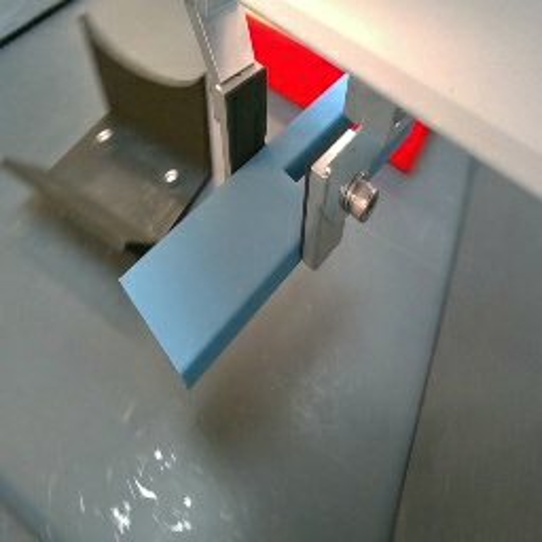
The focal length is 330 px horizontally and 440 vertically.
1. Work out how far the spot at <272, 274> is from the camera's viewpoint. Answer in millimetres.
About 125 millimetres.
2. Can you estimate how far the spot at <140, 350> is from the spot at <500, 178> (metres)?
0.309 metres
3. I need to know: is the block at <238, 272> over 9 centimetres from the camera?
yes
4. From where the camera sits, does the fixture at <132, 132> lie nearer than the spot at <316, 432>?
no
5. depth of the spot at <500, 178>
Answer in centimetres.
Looks like 28.0 centimetres.
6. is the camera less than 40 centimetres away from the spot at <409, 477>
yes
